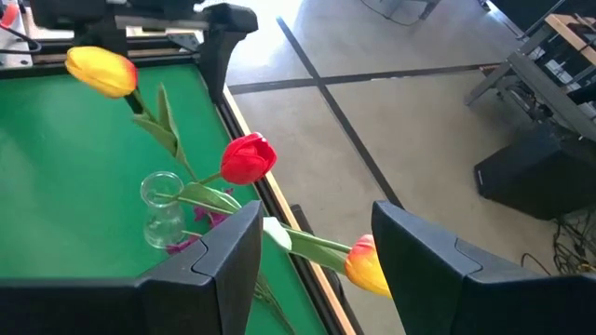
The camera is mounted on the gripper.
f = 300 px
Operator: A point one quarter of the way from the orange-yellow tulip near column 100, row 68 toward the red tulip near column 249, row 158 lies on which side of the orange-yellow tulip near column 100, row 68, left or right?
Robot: right
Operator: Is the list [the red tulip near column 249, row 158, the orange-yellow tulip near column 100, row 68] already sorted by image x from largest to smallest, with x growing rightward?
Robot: yes
